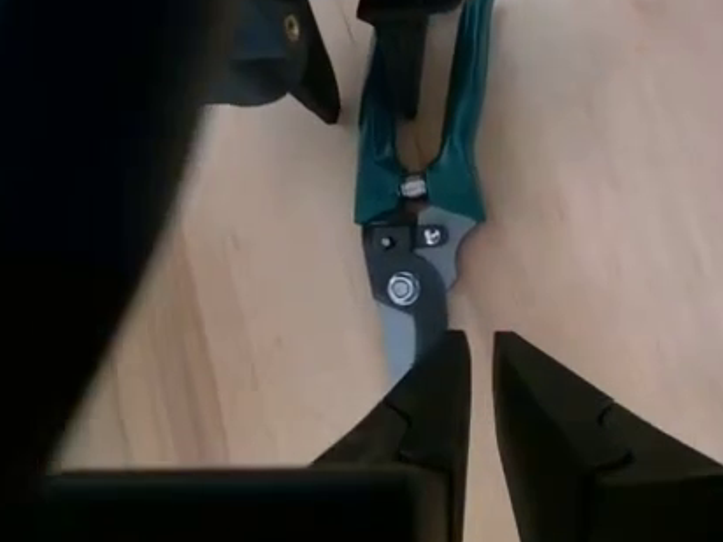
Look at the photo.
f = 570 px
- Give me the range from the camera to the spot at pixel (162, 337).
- 0.256 m, roughly.
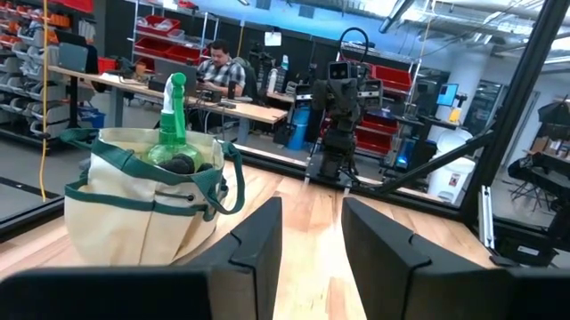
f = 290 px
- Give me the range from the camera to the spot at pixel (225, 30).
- 4.595 m, roughly.
